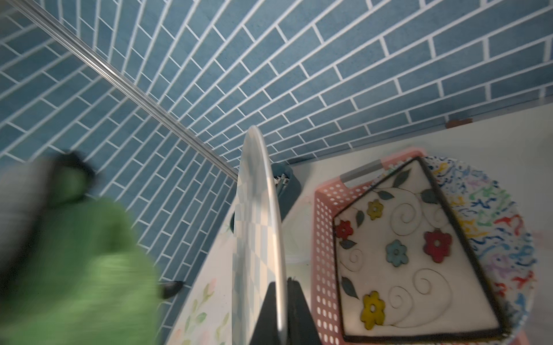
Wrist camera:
1. what is distance of the surface at <331, 207> to the camera
A rough figure will do.
45 cm
2. How far into the scene is the surface at <356, 255>, counting from the camera? A rough figure will do.
32 cm
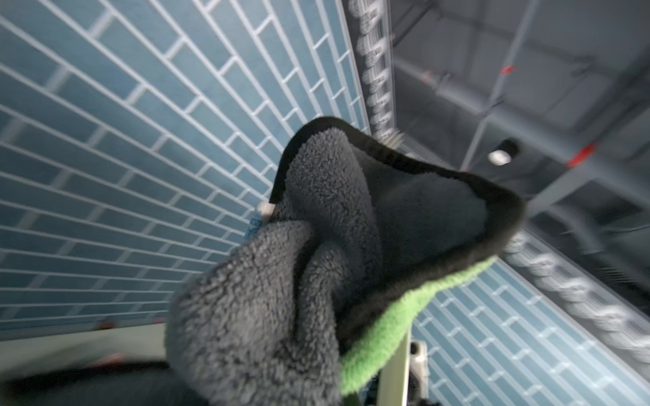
3. what is distance of the surface at <73, 190> to the camera
A rough figure will do.
34 cm
4. How far into the scene is the surface at <359, 208>, counting from the camera? A rough figure will do.
8 cm
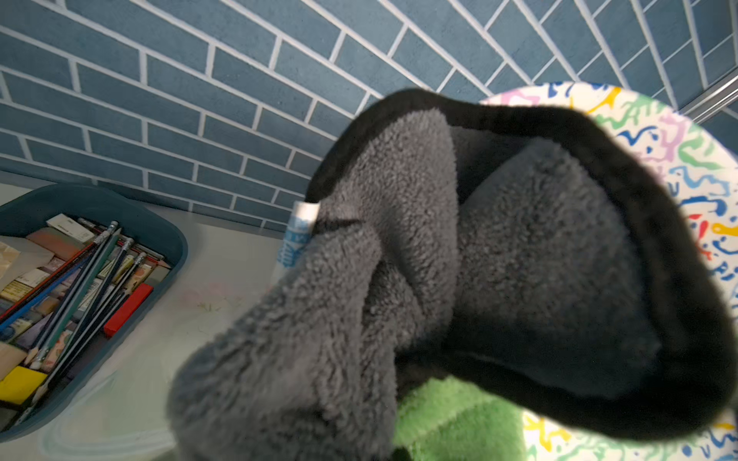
5. what is distance of the surface at <286, 119> to the camera
A rough figure will do.
35 cm
6. How far into the scene is the surface at <390, 209>, counting from the camera? A rough figure will do.
7 cm
